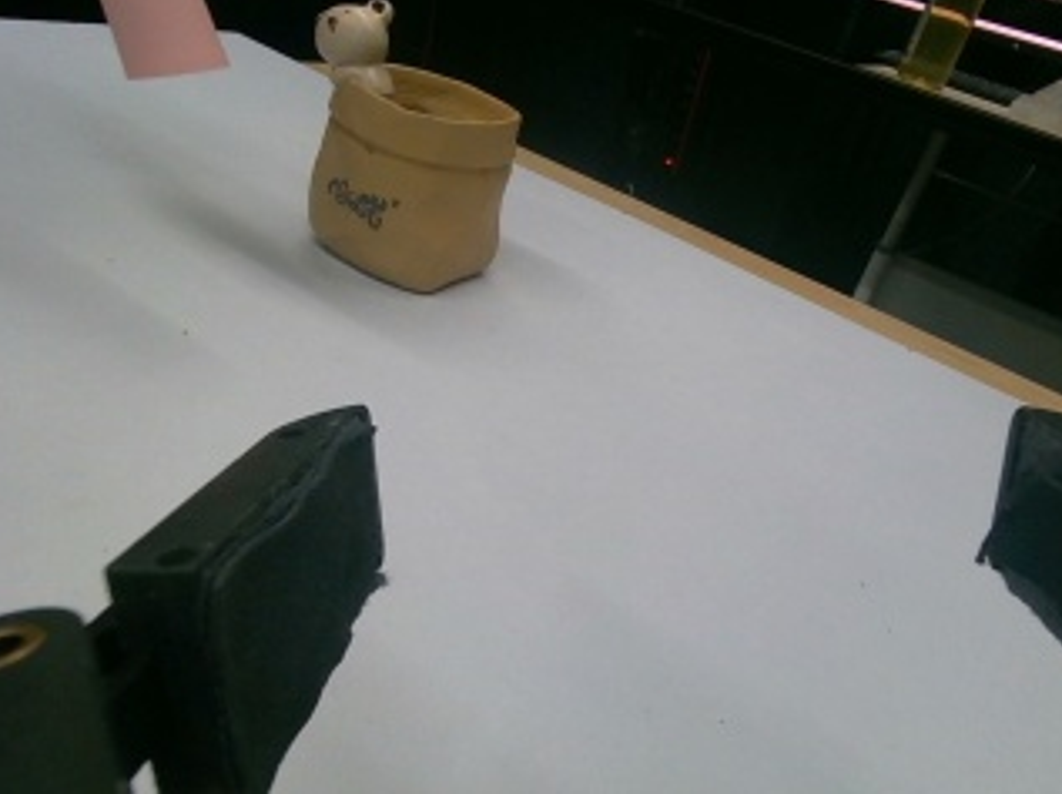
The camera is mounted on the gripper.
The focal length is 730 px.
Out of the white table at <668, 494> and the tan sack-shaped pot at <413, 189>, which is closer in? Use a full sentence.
Comparing how far the white table at <668, 494> and the tan sack-shaped pot at <413, 189> are from the camera, the nearer is the white table.

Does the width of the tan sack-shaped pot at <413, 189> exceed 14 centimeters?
Nope

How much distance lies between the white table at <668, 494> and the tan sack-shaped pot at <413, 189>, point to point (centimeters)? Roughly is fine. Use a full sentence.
The real-world distance between the white table at <668, 494> and the tan sack-shaped pot at <413, 189> is approximately 16 centimeters.

